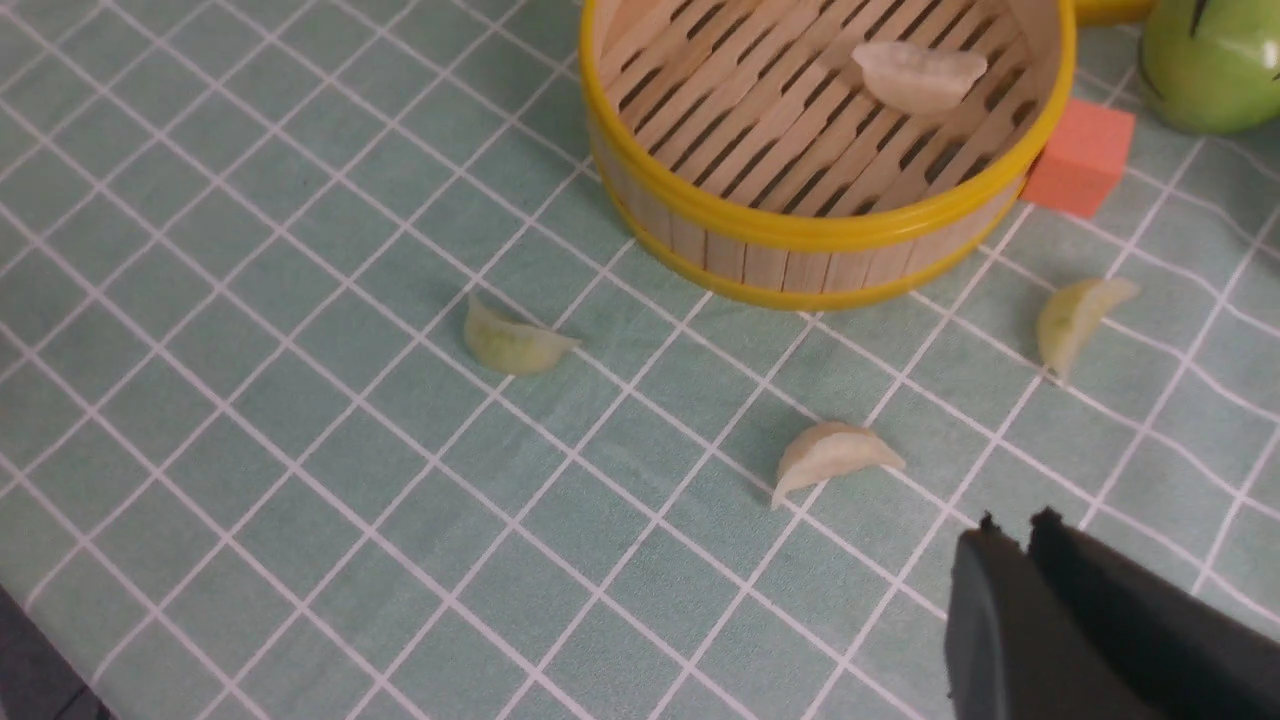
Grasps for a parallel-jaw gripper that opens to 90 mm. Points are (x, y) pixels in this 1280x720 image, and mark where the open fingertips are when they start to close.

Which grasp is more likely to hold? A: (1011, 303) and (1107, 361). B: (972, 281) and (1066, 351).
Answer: A

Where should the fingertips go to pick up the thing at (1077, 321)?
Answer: [[1034, 282], [1117, 344]]

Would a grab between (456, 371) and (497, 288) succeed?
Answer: Yes

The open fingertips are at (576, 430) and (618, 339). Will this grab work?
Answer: No

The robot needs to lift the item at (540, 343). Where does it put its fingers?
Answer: [[490, 389], [528, 318]]

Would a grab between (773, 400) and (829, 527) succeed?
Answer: Yes

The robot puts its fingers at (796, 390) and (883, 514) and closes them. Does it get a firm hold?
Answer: Yes

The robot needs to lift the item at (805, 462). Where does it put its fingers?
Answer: [[807, 409], [845, 500]]

